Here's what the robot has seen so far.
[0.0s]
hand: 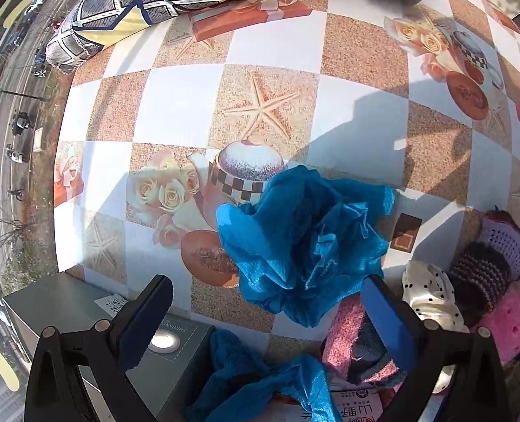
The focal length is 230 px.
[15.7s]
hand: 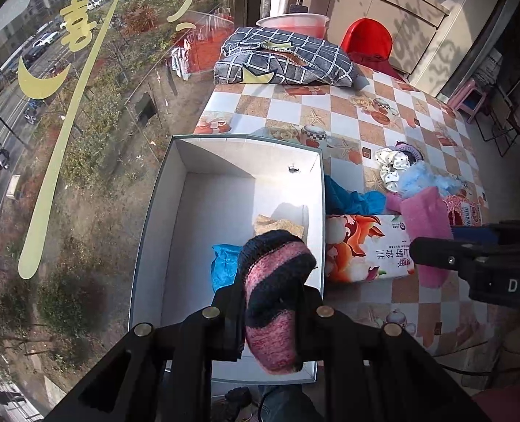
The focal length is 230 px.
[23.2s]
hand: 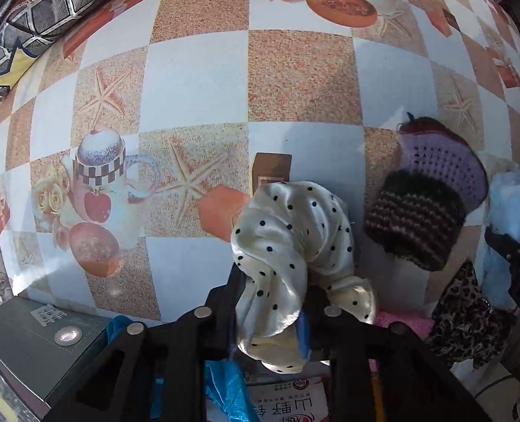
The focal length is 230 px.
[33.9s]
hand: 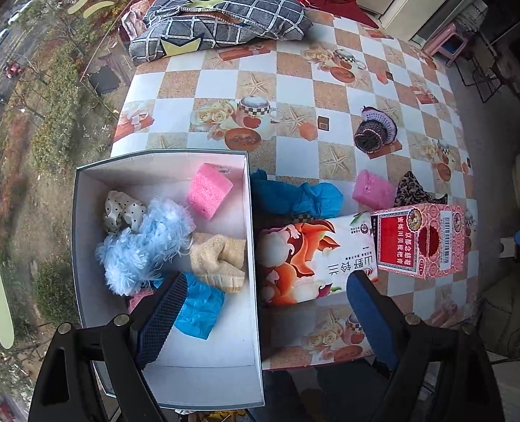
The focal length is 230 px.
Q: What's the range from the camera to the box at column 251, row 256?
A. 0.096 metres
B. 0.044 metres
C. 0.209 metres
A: C. 0.209 metres
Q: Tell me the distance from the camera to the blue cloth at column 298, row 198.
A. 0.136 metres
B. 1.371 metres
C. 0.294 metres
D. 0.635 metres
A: C. 0.294 metres
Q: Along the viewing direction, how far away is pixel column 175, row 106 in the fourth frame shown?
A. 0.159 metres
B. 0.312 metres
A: B. 0.312 metres
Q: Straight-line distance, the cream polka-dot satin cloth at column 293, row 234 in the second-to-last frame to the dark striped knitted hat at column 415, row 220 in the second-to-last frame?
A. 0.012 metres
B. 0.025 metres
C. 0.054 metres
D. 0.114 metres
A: C. 0.054 metres
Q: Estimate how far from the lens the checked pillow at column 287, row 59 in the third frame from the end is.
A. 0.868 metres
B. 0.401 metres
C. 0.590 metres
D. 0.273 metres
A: B. 0.401 metres
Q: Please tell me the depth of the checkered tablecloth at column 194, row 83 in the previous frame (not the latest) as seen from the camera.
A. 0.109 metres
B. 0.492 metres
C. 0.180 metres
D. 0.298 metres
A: A. 0.109 metres
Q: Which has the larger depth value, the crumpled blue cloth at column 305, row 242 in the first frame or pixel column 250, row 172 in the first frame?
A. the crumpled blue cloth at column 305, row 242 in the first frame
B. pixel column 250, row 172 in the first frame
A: B. pixel column 250, row 172 in the first frame
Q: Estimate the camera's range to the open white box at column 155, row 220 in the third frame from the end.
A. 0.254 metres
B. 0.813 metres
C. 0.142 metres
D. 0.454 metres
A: A. 0.254 metres
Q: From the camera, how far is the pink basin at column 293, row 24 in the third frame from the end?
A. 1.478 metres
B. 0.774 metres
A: B. 0.774 metres
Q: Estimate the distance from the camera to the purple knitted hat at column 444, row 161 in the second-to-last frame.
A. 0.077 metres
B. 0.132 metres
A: A. 0.077 metres
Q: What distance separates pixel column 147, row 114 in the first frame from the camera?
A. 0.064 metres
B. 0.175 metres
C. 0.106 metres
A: B. 0.175 metres
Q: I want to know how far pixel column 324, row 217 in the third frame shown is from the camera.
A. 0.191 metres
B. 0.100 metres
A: B. 0.100 metres
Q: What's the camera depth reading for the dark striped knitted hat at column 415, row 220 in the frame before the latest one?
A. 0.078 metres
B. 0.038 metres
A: A. 0.078 metres
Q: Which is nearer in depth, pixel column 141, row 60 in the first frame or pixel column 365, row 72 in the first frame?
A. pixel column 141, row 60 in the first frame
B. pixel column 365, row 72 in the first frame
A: B. pixel column 365, row 72 in the first frame
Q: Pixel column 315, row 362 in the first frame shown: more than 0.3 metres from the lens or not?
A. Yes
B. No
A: B. No
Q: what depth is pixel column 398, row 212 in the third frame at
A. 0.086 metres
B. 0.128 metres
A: A. 0.086 metres
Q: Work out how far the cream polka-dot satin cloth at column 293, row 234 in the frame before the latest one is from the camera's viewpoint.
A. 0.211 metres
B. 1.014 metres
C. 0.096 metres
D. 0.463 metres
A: C. 0.096 metres
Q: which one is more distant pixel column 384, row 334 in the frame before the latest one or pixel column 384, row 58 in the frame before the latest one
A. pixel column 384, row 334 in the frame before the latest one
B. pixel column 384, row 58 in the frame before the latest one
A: B. pixel column 384, row 58 in the frame before the latest one
